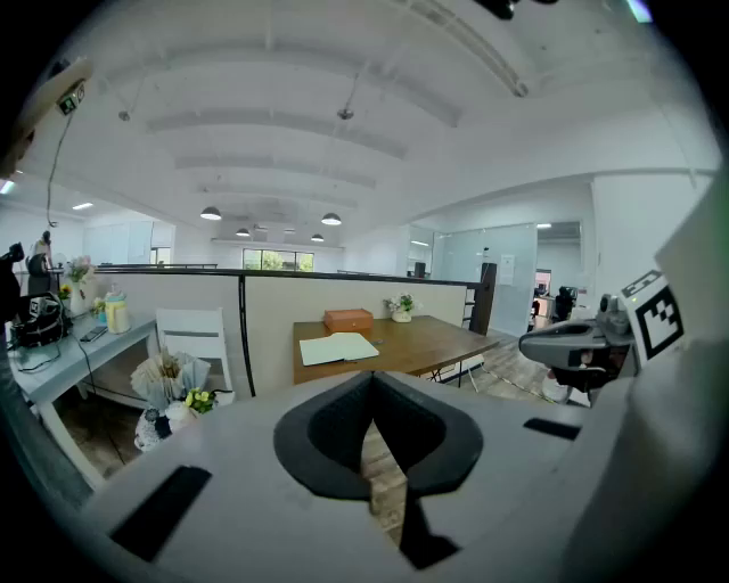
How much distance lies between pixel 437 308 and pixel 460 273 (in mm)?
3392

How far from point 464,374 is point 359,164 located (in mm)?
4520

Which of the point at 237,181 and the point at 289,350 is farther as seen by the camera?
the point at 237,181

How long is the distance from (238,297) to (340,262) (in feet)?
18.06

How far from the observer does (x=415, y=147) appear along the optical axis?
287.2 cm

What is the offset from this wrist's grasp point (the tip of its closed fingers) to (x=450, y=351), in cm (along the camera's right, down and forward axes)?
(35.4, 22.6, 57.7)

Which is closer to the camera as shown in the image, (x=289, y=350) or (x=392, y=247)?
(x=289, y=350)

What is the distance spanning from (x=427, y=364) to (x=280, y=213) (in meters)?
6.36

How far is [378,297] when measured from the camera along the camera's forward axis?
1.13 meters

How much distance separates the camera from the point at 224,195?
150.80 inches

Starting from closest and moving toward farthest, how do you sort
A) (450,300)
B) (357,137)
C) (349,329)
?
(349,329) < (450,300) < (357,137)

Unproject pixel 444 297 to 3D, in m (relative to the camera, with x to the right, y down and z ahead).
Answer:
(0.656, 0.083, 1.395)

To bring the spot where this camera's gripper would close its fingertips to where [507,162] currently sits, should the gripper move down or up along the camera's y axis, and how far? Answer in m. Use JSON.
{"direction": "up", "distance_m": 1.559}

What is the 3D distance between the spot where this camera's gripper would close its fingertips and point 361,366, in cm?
49.0

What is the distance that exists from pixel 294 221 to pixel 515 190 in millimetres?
5951

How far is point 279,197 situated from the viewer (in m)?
4.33

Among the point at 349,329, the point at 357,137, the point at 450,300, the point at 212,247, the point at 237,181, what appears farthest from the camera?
the point at 212,247

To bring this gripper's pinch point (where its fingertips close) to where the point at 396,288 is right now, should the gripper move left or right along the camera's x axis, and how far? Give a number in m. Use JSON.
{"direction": "right", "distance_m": 0.192}

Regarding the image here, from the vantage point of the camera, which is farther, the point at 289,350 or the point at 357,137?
the point at 357,137

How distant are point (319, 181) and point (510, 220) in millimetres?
4678

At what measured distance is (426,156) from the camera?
103.96 inches

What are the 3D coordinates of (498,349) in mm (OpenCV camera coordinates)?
(2179, 1025, 2380)

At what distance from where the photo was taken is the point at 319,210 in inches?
209.56

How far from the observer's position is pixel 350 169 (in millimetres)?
3675

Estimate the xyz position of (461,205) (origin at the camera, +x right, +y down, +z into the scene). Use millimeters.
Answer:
(1409, -1247, 2250)

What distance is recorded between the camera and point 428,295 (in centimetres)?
131.0

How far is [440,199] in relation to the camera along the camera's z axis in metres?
2.47
